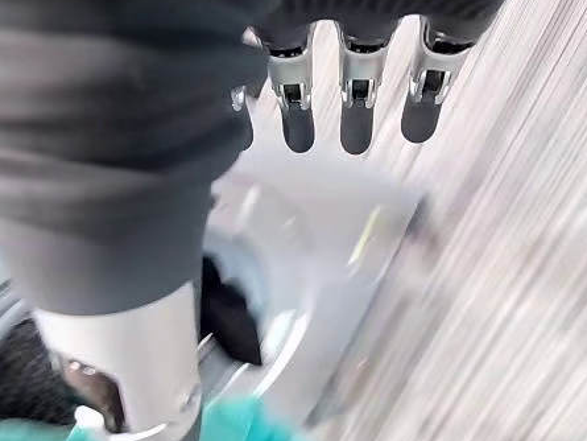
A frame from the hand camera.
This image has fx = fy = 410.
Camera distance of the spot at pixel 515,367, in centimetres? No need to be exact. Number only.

57

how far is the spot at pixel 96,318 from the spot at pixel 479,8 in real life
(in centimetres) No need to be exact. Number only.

10

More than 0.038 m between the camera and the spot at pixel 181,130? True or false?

True.

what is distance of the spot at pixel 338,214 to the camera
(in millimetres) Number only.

550

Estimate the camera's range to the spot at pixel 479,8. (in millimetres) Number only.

88

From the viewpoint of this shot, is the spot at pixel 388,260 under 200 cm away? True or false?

True.

